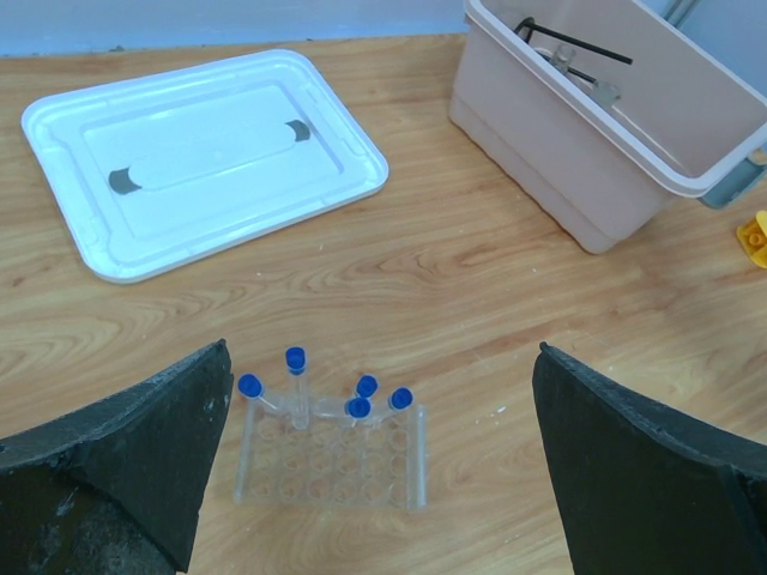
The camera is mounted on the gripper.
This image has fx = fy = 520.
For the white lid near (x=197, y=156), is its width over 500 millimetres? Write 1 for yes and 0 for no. 0
